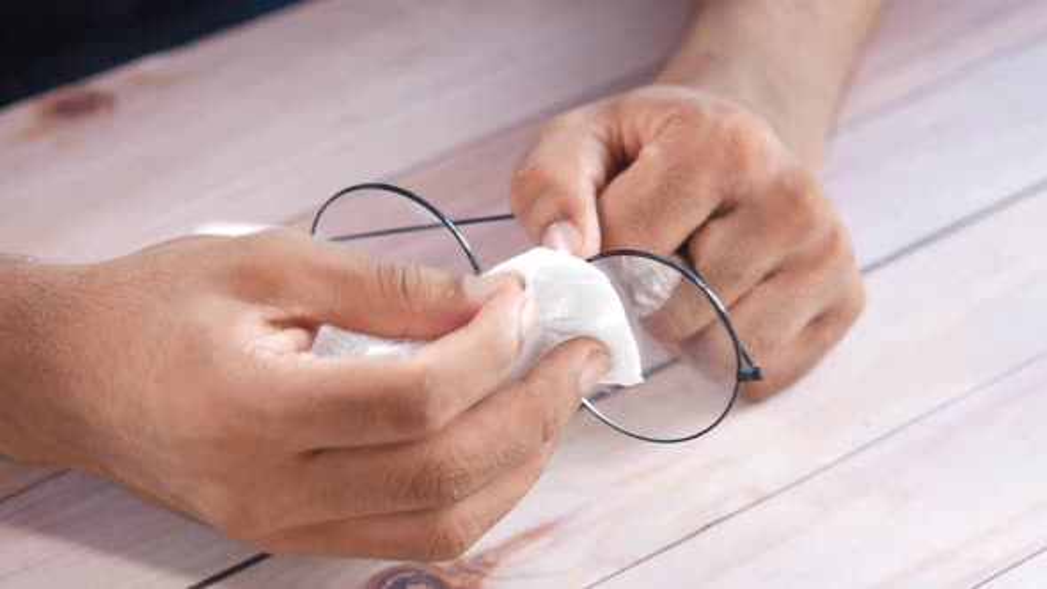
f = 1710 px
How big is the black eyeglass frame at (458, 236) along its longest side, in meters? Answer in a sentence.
I make the black eyeglass frame at (458, 236) about 0.132 meters.
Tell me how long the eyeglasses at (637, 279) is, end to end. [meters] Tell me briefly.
Approximately 0.134 meters.
